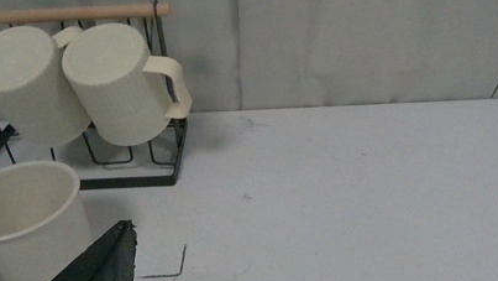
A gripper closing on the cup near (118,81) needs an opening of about 8.7 centimetres.
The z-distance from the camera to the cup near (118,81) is 42.3 centimetres.
